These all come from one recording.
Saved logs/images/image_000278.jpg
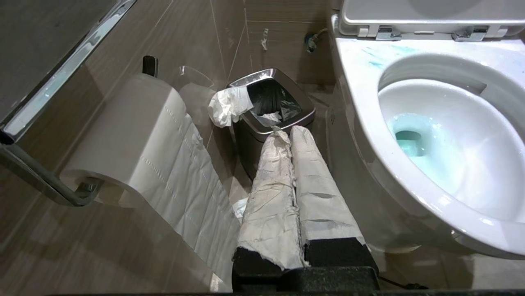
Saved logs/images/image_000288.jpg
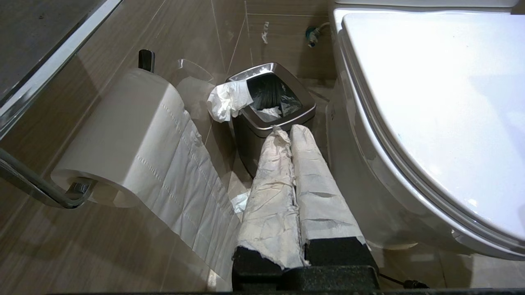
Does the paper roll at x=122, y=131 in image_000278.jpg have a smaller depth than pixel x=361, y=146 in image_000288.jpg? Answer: Yes
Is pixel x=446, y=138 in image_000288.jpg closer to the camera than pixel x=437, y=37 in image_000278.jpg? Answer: Yes
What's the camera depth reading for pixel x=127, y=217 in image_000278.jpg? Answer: Roughly 33.8cm
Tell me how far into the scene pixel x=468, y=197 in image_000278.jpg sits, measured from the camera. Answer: Roughly 51.9cm
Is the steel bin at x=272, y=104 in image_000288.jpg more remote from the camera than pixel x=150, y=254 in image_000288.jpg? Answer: Yes
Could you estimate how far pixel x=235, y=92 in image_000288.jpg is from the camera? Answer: Roughly 65.4cm
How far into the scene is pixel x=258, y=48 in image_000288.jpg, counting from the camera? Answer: Roughly 109.2cm
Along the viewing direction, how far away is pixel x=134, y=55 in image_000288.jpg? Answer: Roughly 32.5cm
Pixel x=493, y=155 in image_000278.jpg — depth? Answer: Roughly 53.8cm
